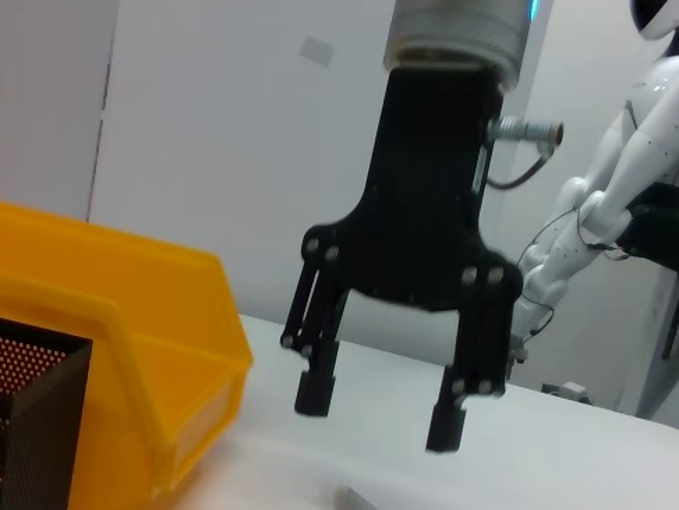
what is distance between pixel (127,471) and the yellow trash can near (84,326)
around 75 millimeters
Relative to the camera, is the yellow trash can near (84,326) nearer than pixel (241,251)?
yes
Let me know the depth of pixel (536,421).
around 703 millimeters
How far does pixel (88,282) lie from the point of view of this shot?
around 526 millimeters
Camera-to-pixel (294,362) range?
around 721 millimeters
